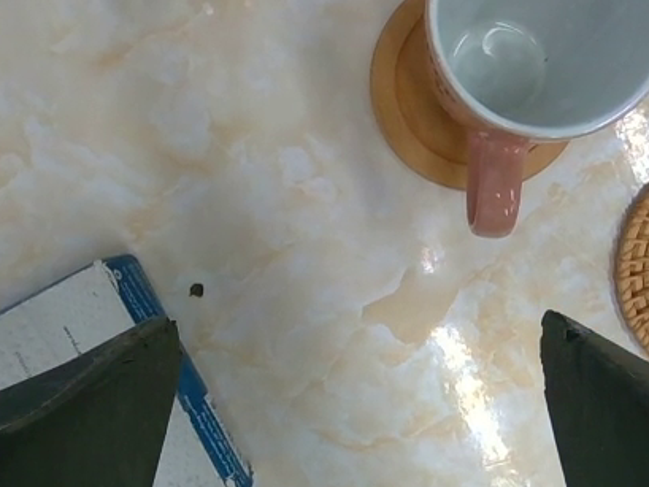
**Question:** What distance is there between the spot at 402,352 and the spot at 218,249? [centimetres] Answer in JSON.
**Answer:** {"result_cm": 9.2}

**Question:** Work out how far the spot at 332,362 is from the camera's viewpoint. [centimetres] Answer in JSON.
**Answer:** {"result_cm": 27.3}

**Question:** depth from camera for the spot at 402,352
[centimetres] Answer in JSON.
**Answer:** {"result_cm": 27.0}

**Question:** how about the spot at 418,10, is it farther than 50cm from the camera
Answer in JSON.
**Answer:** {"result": false}

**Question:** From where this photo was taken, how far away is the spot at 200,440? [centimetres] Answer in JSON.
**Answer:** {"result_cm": 24.7}

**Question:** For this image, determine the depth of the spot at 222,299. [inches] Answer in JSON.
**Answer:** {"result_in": 10.8}

